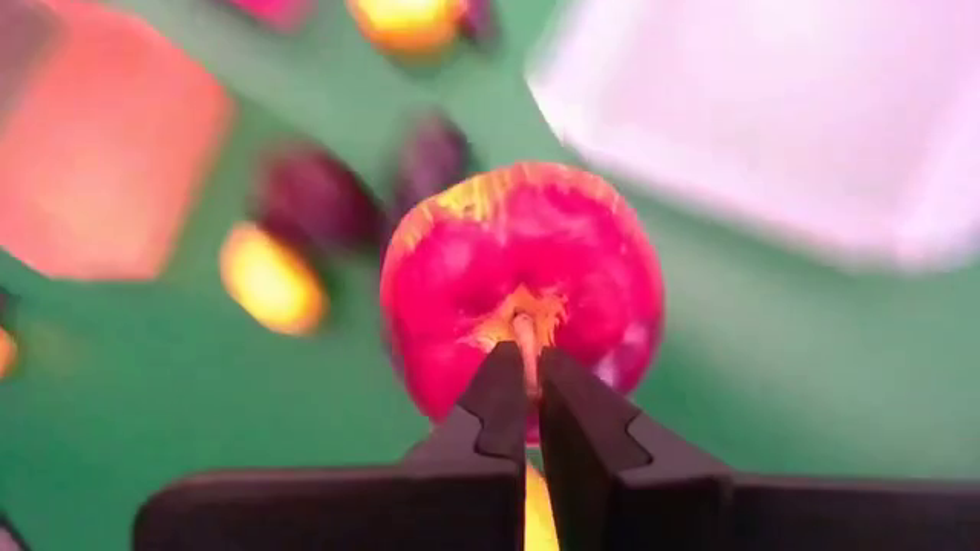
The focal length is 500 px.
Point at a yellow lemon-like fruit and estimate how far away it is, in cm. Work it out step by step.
Pixel: (409, 28)
Endpoints: (360, 28), (458, 28)
Size in the image = 458 − 360 = 98 px
Real size ≈ 6.7 cm
Distance from the camera = focal length × real size / size in the image = 500 × 6.7 / 98 = 34.2 cm
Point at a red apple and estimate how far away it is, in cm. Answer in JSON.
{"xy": [525, 244], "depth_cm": 11.8}
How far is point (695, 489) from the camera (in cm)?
4.2
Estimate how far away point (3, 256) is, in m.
0.471
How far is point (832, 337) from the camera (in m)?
0.246
